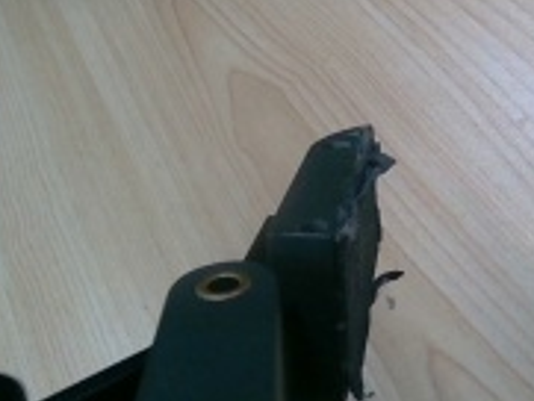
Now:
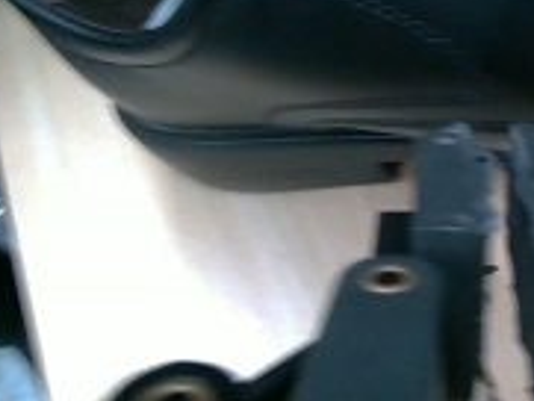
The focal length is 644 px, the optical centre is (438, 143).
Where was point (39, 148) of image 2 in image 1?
out of view
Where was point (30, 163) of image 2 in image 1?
out of view
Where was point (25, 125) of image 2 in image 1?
out of view
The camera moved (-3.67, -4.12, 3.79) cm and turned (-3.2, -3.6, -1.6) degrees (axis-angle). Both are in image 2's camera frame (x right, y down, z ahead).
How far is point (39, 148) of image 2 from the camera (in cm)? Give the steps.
Match in image 1: out of view, so can't triangulate
Estimated depth ≈ 25.3 cm
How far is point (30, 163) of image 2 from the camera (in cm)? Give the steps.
Match in image 1: out of view, so can't triangulate
Estimated depth ≈ 25.1 cm
